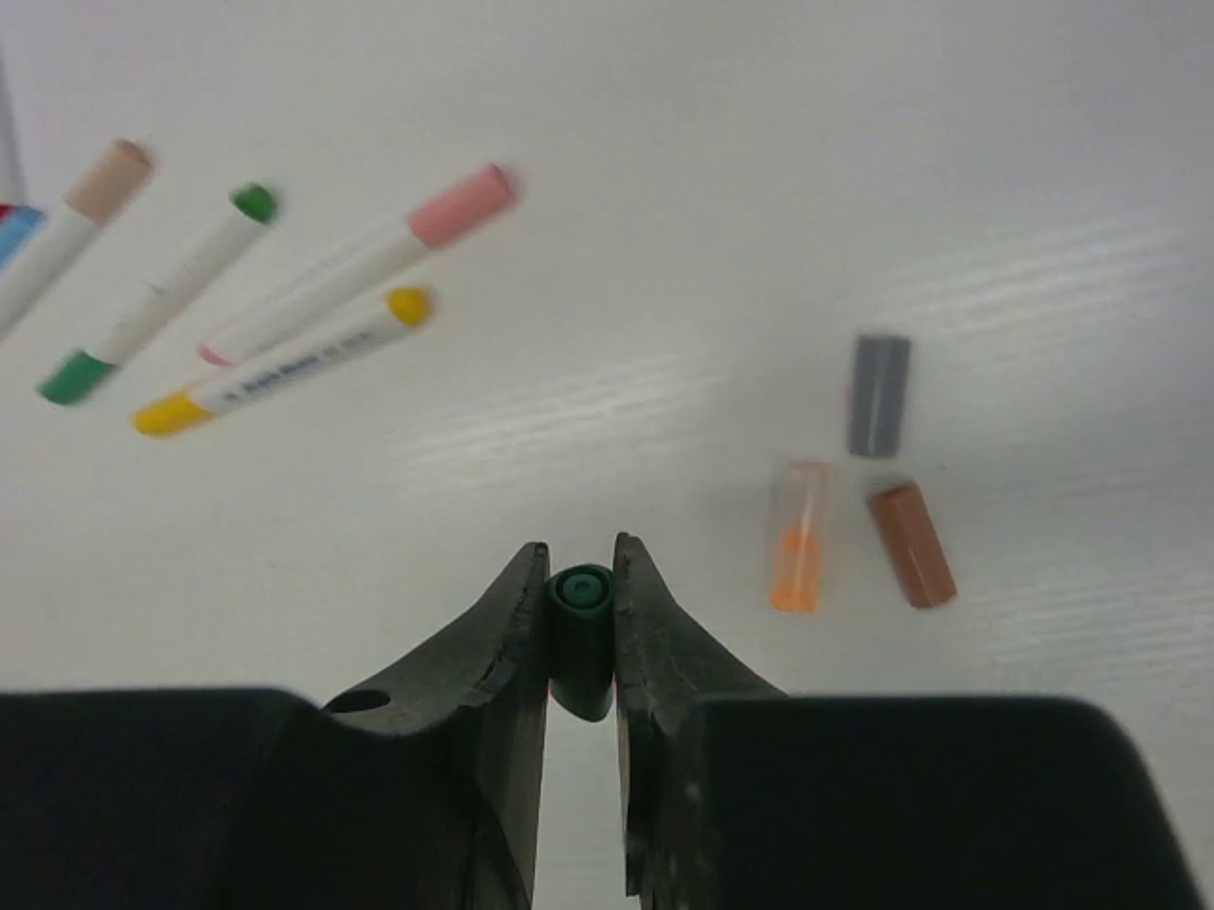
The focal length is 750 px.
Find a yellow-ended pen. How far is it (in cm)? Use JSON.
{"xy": [355, 332], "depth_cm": 23.0}
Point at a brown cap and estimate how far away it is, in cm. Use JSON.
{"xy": [103, 190], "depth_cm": 26.1}
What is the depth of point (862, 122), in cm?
18.8
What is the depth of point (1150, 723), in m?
0.179
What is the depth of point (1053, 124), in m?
0.175
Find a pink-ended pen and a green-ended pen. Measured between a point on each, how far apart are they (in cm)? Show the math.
Pink-ended pen: at (386, 251), depth ~ 22.6 cm
Green-ended pen: at (217, 247), depth ~ 24.8 cm
Offset across the image ~ 6.4 cm
Depth offset = 24.8 - 22.6 = 2.2 cm
Distance = sqrt(offset across the image**2 + depth offset**2) = sqrt(6.4**2 + 2.2**2) = 6.8 cm
